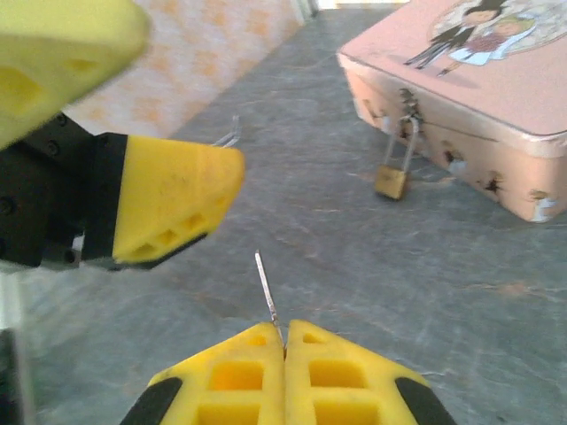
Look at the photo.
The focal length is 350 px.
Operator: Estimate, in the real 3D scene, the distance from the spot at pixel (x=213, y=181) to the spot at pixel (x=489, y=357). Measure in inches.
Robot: It's about 8 inches.
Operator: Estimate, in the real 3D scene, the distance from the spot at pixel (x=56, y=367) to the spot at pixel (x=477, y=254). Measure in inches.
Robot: It's about 17 inches.
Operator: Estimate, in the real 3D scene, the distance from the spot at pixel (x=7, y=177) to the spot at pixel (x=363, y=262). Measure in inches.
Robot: It's about 10 inches.
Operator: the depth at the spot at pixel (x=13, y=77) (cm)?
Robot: 7 centimetres, roughly.
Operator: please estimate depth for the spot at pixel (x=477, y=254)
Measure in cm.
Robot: Approximately 26 centimetres.
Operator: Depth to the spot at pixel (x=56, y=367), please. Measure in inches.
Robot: 14 inches or so.
